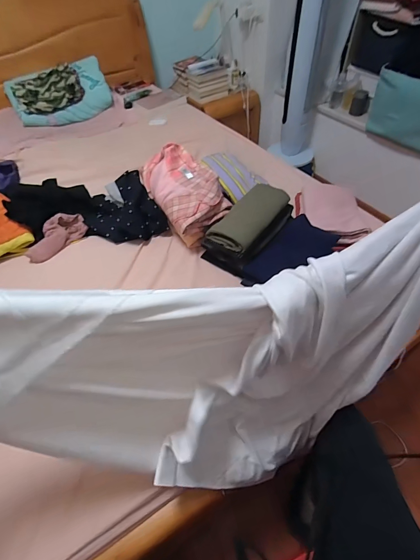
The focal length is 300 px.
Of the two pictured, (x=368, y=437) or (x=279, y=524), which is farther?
(x=279, y=524)

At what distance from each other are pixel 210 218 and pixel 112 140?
3.237 feet

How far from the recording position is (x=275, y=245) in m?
0.835

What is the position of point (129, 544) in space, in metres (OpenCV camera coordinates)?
(-0.147, 0.483, 0.554)

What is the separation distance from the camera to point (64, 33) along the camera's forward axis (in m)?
1.688

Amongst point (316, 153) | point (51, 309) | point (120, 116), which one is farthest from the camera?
point (316, 153)

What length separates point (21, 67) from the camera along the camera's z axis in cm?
165.8

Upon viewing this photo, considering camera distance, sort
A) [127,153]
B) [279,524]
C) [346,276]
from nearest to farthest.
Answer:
[346,276]
[279,524]
[127,153]

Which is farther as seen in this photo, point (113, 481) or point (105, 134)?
point (105, 134)

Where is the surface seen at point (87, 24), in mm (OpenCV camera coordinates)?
(-686, -1431, 1701)

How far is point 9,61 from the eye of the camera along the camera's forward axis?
1.617 m

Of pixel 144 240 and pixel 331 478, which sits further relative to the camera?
pixel 144 240

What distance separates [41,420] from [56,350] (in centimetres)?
12.4

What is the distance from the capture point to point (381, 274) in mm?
451

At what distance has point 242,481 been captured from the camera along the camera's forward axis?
0.599m

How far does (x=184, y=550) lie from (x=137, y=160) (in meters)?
1.509

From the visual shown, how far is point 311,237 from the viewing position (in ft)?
2.757

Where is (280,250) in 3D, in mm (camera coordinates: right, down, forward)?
(192, -81, 824)

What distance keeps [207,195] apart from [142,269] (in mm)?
300

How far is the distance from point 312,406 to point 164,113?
1632 mm

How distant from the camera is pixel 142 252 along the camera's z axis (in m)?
1.000

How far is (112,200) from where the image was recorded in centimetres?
107.5

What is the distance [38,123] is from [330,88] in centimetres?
160.8
